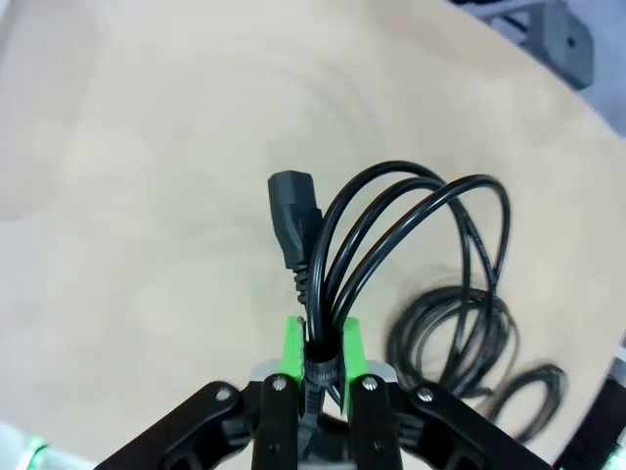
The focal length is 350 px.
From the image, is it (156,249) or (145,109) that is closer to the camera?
(145,109)

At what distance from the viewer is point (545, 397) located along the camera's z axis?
41.2 cm

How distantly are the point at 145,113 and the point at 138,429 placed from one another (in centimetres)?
31.8

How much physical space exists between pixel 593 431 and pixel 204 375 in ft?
4.92

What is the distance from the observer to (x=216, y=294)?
11.65 inches

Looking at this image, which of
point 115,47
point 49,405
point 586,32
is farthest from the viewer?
point 586,32

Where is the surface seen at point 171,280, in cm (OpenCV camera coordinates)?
(-12.3, 3.2, 28.7)

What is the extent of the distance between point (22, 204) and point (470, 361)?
485mm

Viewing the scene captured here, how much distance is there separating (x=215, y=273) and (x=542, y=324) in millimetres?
382

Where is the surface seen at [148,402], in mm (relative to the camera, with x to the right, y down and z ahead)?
(-170, 163, 310)

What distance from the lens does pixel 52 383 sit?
0.946 feet

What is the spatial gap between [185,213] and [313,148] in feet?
0.39

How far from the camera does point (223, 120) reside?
0.870 feet

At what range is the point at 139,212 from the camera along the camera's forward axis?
0.27m

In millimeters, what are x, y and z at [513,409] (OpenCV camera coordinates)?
(275, 232, 402)

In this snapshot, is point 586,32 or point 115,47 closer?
point 115,47

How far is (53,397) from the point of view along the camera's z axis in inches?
11.49

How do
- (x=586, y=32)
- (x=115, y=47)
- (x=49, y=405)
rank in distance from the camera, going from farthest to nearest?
(x=586, y=32) > (x=49, y=405) > (x=115, y=47)

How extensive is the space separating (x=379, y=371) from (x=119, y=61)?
295 millimetres

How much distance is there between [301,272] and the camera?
0.498 ft

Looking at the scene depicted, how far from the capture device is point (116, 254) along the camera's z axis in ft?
0.90

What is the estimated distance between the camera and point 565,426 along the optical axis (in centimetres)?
45.1

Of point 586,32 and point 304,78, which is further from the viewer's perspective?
point 586,32
